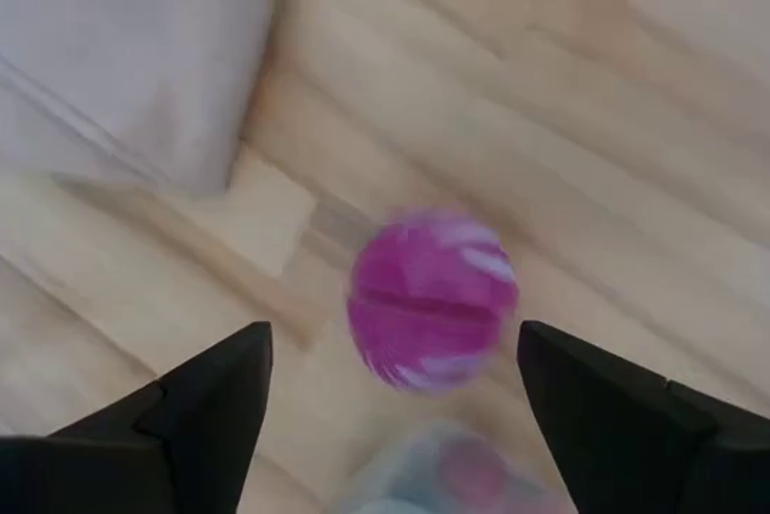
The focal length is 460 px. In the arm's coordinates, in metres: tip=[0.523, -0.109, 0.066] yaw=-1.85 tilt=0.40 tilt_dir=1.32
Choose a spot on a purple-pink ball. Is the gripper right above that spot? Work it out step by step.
Purple-pink ball: pixel (432, 299)
Where the gripper would land: (423, 311)
Error right in the image: about 0.002 m
Error up in the image: about 0.003 m
Image right, in the arm's axes = (cos(yaw), sin(yaw)) = (cos(-1.85), sin(-1.85)) = (-0.276, -0.961)
Image up, in the arm's axes = (-sin(yaw), cos(yaw)) = (0.961, -0.276)
Move = error right * image right + error up * image up = 0.002 * (-0.276, -0.961) + 0.003 * (0.961, -0.276) = (0.002, -0.003) m
Goal = tip + move = (0.523, -0.109) + (0.002, -0.003) = (0.525, -0.112) m
Length of the move = sqrt(0.002^2 + (-0.003)^2) = 0.004 m
Lined up (within 0.02 m)? 0.004 < 0.02, so yes
